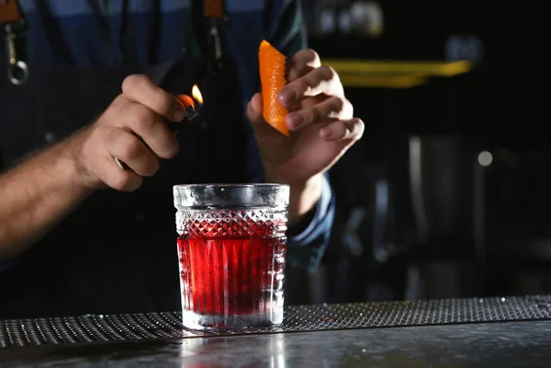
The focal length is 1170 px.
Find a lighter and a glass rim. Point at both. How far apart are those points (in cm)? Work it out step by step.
Lighter: pixel (184, 122), depth ≈ 93.3 cm
Glass rim: pixel (230, 195), depth ≈ 83.0 cm
Gap in the image plane ≈ 7.0 cm
Depth gap = 93.3 − 83.0 = 10.3 cm
Straight-line distance = √(gap in the image plane² + depth gap²) = √(7.0² + 10.3²) = 12.5 cm
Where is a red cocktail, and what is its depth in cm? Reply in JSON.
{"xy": [231, 254], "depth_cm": 83.4}
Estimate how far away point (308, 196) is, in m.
1.20
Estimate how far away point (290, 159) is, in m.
1.14
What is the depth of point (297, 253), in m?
1.29
